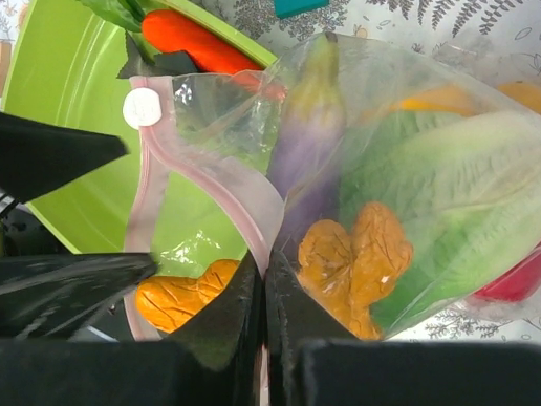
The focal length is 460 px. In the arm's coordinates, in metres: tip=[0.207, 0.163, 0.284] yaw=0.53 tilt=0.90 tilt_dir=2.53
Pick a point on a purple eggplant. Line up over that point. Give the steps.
Purple eggplant: pixel (304, 165)
Going straight down, the gripper lands at: (320, 236)
Gap right in the image ~ -0.006 m
Gap up in the image ~ 0.030 m
Image right, in the arm's axes = (cos(yaw), sin(yaw)) = (cos(0.53), sin(0.53)) = (0.863, 0.506)
Image up, in the arm's axes = (-sin(yaw), cos(yaw)) = (-0.506, 0.863)
Move = gap right * image right + gap up * image up = -0.006 * (0.863, 0.506) + 0.030 * (-0.506, 0.863) = (-0.020, 0.023) m
Target = tip + move = (0.207, 0.163) + (-0.020, 0.023) = (0.187, 0.186) m
Distance to move = sqrt((-0.020)**2 + 0.023**2) = 0.030 m
Lined up before the move (within 0.02 m)? 0.030 >= 0.02, so no
